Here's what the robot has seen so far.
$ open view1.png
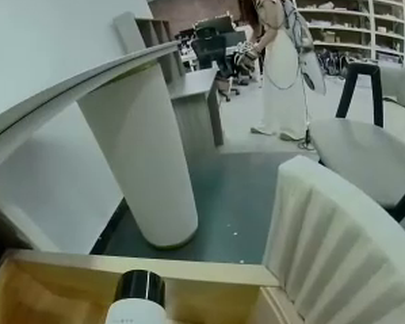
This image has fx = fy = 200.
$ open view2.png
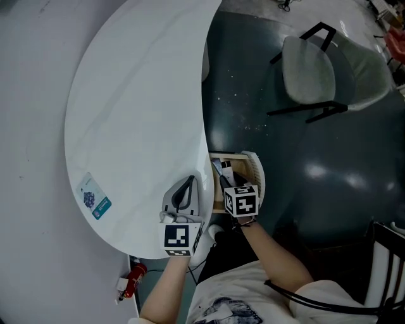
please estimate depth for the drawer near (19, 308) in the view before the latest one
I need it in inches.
Approximately 5.5 inches
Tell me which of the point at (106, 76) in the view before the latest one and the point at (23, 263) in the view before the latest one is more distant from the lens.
The point at (106, 76) in the view before the latest one
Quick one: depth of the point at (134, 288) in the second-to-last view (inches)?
Approximately 3.6 inches
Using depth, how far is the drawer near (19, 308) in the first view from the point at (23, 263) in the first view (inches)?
Approximately 2.8 inches
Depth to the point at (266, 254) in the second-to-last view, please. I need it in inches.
Approximately 5.1 inches
